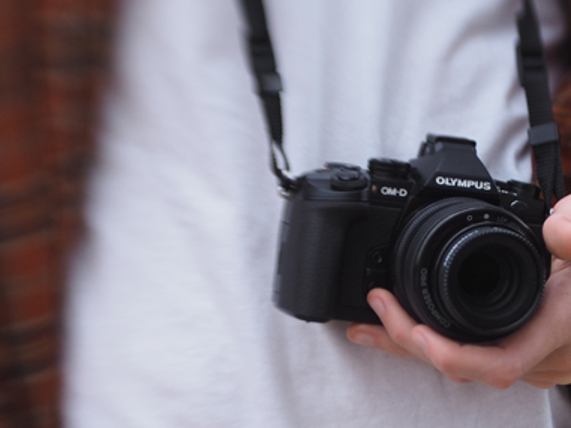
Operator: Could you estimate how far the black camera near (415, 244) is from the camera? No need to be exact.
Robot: 66 centimetres
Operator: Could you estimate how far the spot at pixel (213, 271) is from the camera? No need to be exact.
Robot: 65 centimetres
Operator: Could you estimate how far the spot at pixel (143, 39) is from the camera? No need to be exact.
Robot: 65 centimetres
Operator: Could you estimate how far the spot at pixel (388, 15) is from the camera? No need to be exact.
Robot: 65 centimetres
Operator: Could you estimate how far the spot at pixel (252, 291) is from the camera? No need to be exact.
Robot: 65 centimetres
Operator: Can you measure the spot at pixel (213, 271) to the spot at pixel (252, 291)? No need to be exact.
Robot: 2 centimetres
